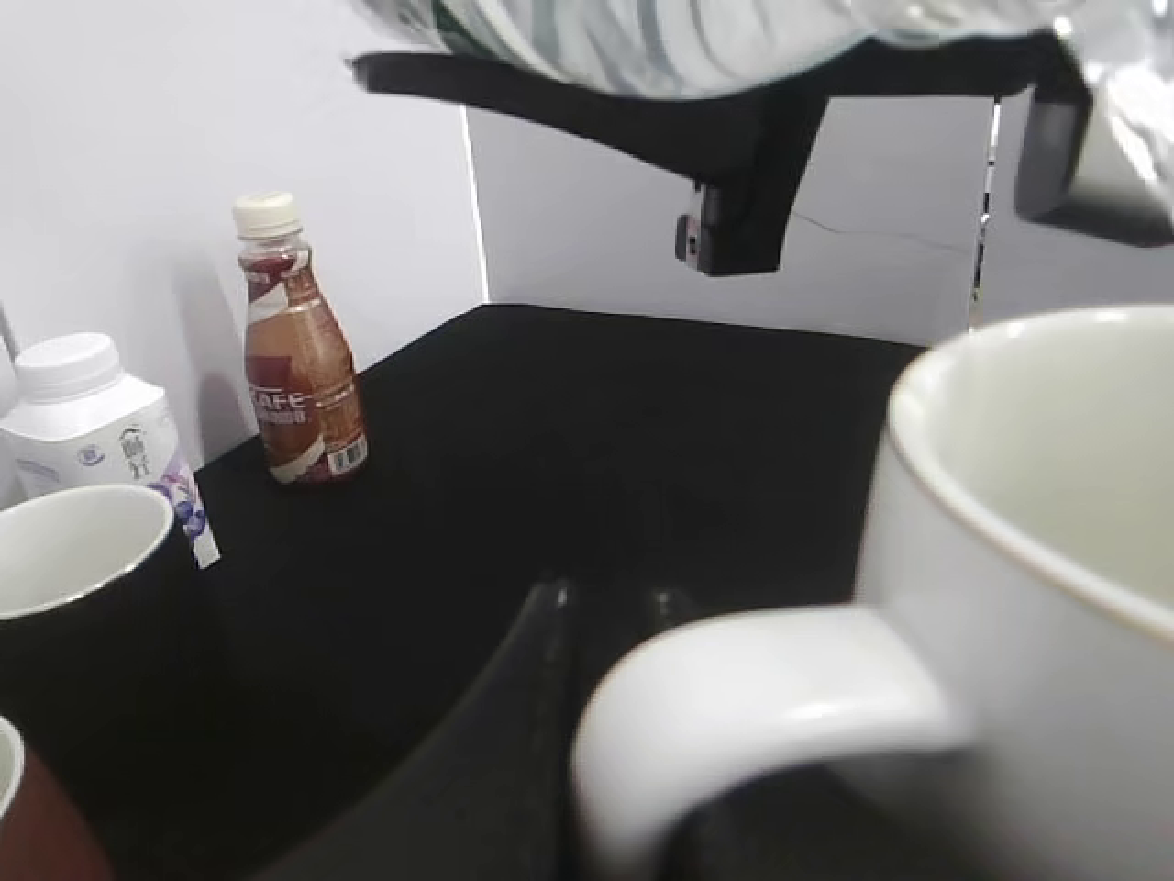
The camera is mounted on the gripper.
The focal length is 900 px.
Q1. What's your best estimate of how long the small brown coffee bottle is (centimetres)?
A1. about 16cm

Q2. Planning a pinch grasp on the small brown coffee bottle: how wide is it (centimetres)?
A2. about 5cm

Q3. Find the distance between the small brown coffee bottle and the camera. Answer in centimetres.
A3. about 50cm

